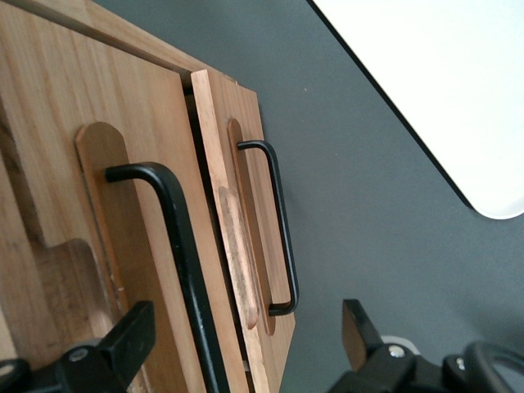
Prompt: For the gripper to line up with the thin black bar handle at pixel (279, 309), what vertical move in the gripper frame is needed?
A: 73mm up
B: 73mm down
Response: B

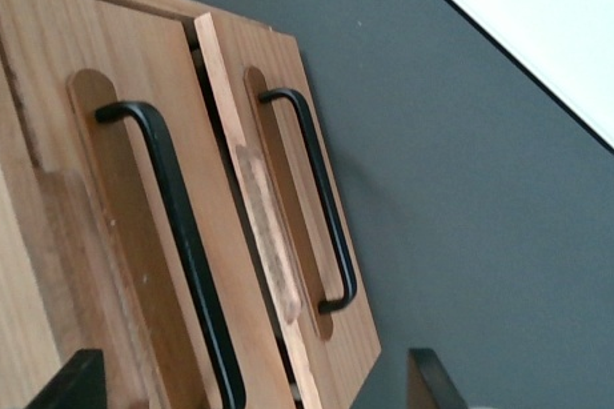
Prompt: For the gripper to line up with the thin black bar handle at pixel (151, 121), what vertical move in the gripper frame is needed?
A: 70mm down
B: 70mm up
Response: B

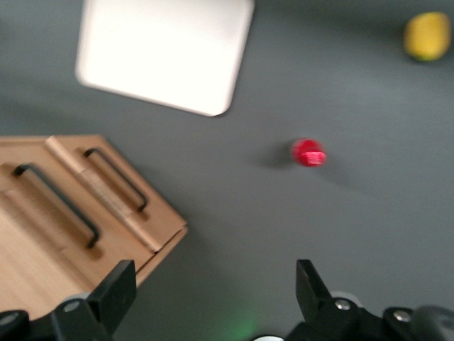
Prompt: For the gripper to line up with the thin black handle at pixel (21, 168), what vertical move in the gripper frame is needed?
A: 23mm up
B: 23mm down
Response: A

